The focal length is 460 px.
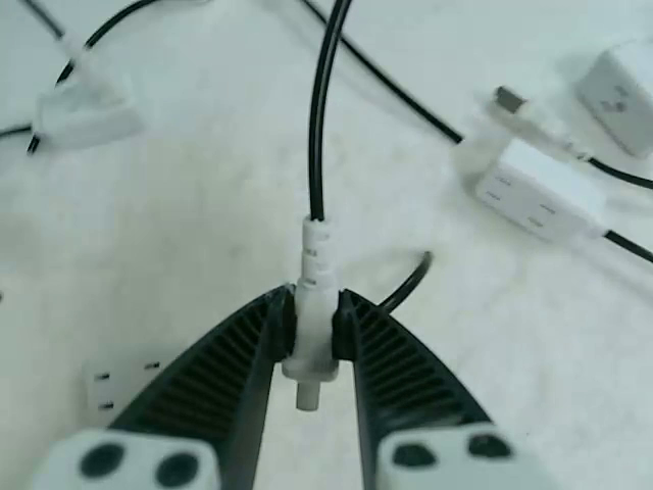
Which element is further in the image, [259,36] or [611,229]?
[259,36]

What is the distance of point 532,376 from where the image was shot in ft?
0.651

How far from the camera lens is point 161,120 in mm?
245

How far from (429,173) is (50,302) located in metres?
0.190

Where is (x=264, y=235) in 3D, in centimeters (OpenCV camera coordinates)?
(-3.5, -0.5, 22.2)

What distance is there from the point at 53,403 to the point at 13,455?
0.026 meters

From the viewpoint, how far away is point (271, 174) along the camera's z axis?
0.764ft

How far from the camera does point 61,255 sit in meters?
0.222

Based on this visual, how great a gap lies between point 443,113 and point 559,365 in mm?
134

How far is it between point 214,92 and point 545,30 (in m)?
0.185

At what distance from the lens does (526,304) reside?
0.208 m

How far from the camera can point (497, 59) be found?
250 millimetres

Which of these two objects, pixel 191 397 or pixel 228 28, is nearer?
pixel 191 397

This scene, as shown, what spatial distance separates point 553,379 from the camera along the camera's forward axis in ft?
0.649

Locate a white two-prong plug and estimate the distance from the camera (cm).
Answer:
(313,307), 13.3 cm

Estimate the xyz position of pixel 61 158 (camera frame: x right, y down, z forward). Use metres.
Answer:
(-0.142, -0.045, 0.239)

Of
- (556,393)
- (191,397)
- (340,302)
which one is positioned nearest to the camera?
(191,397)

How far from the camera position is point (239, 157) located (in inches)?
9.30
